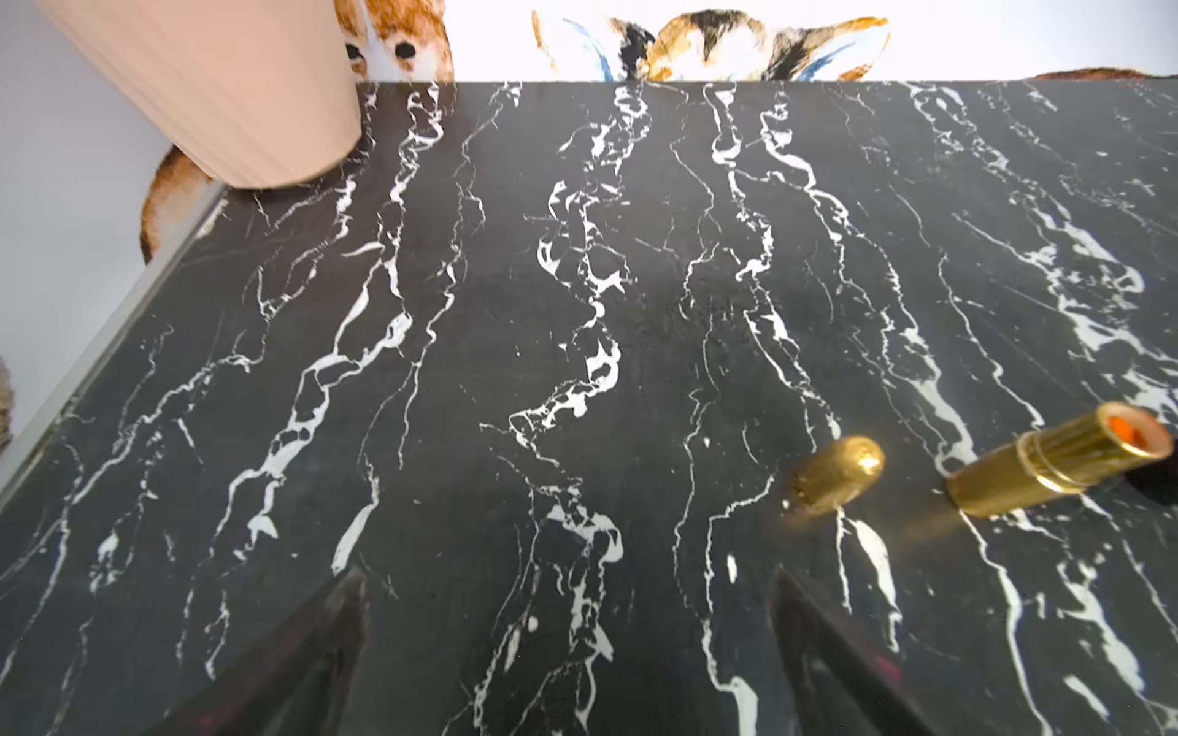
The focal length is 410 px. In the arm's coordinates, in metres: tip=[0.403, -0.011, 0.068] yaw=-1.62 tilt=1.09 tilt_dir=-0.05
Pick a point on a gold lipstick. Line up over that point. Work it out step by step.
Gold lipstick: pixel (1058, 464)
Spot straight below the gripper: (576, 618)
Error right in the image: about 0.151 m
Error up in the image: about 0.034 m
Image right, in the arm's axes = (cos(yaw), sin(yaw)) = (cos(-1.62), sin(-1.62)) = (-0.049, -0.999)
Image up, in the arm's axes = (-sin(yaw), cos(yaw)) = (0.999, -0.049)
Move = error right * image right + error up * image up = 0.151 * (-0.049, -0.999) + 0.034 * (0.999, -0.049) = (0.027, -0.153) m
Target = tip + move = (0.403, -0.011) + (0.027, -0.153) = (0.430, -0.164) m
Length of the move = sqrt(0.027^2 + (-0.153)^2) = 0.155 m
Already lined up (within 0.02 m)? 0.155 >= 0.02, so no
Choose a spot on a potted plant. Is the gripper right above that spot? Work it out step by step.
Potted plant: pixel (210, 84)
Spot straight below the gripper: (576, 618)
Error right in the image: about -0.185 m
Error up in the image: about 0.212 m
Image right, in the arm's axes = (cos(yaw), sin(yaw)) = (cos(-1.62), sin(-1.62)) = (-0.049, -0.999)
Image up, in the arm's axes = (-sin(yaw), cos(yaw)) = (0.999, -0.049)
Move = error right * image right + error up * image up = -0.185 * (-0.049, -0.999) + 0.212 * (0.999, -0.049) = (0.221, 0.174) m
Target = tip + move = (0.403, -0.011) + (0.221, 0.174) = (0.624, 0.163) m
Length of the move = sqrt(0.221^2 + 0.174^2) = 0.281 m
Lined up (within 0.02 m)? 0.281 >= 0.02, so no
